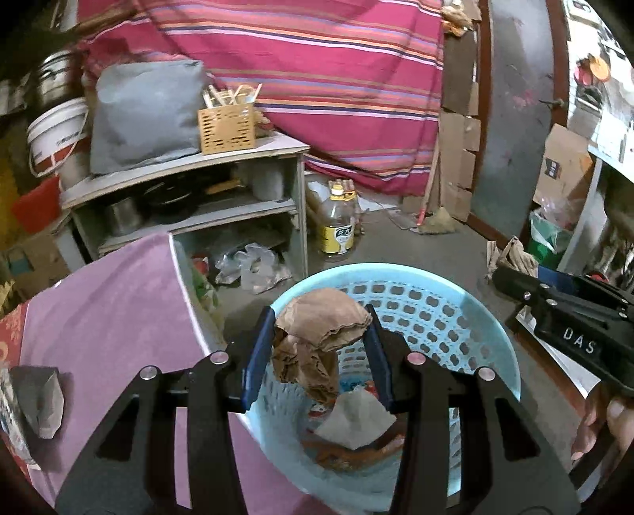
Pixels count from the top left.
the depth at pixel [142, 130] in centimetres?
50.5
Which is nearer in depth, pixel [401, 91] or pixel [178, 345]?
pixel [178, 345]
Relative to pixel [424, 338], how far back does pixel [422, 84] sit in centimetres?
71.0
